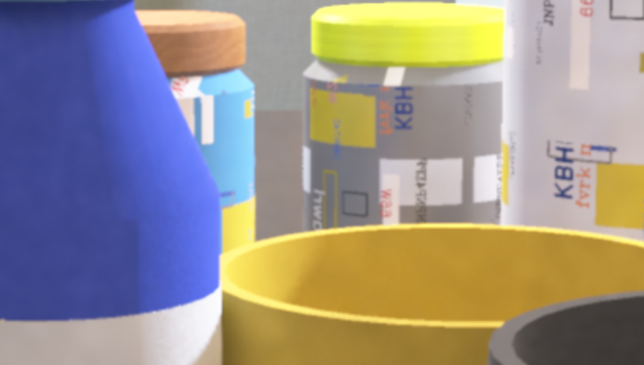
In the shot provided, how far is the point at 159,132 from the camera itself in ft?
1.02

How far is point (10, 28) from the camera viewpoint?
30.6cm

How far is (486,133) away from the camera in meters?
0.64

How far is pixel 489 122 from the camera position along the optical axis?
2.092 ft

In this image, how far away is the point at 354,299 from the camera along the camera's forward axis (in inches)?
15.21

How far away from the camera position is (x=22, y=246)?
0.30m

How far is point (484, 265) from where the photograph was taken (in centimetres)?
38.8

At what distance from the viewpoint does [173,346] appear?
1.016 feet
